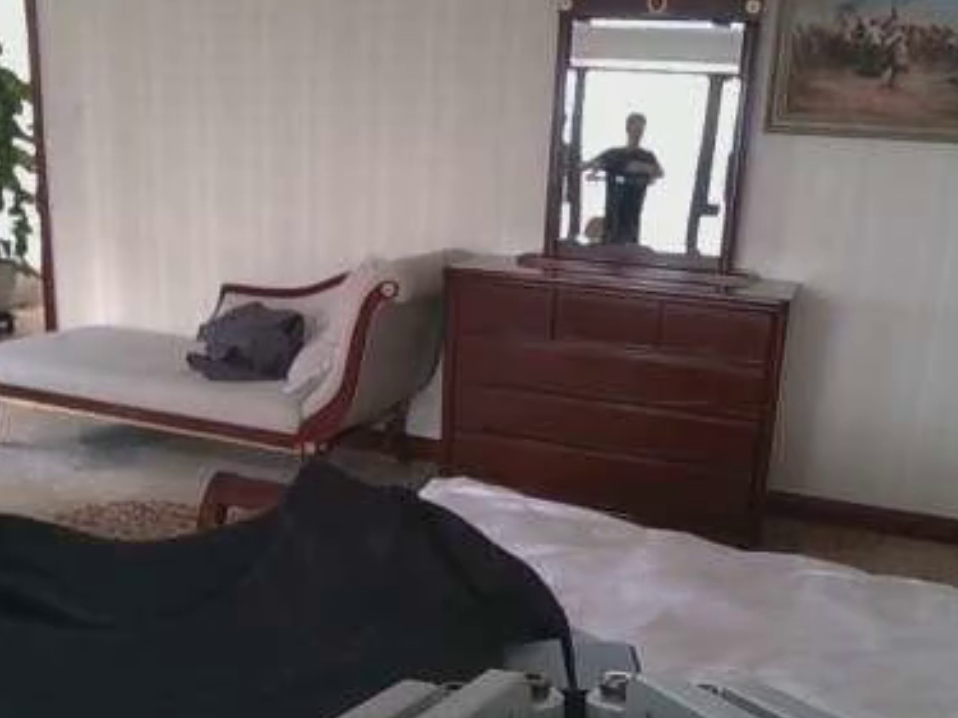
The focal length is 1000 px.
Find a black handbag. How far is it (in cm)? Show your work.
Position in the image: (249, 343)
Endpoints: (197, 341), (305, 341)
Apparent size = 305 - 197 = 108 px
True size ≈ 41.6 cm
Distance from the camera = focal length · true size / apparent size = 1000 · 41.6 / 108 = 385.2 cm
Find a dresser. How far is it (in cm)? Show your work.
Position in the image: (614, 384)
Endpoints: (444, 369), (778, 414)
Apparent size = √((778 - 444)² + (414 - 369)²) = 337 px
True size ≈ 115.1 cm
Distance from the camera = focal length · true size / apparent size = 1000 · 115.1 / 337 = 341.5 cm
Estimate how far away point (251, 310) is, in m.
3.831
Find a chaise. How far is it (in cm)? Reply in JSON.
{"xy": [144, 369], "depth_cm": 380.2}
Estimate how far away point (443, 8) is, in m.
3.728
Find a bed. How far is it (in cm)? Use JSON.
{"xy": [857, 627], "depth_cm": 157.1}
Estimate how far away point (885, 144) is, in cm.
336.9
